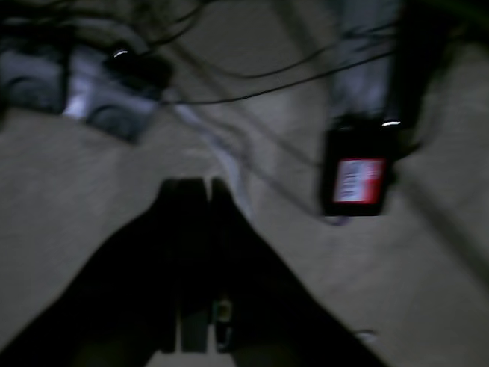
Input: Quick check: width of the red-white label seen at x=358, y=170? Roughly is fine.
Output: ~0.06 m
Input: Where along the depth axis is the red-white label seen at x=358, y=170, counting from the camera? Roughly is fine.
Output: ~0.57 m
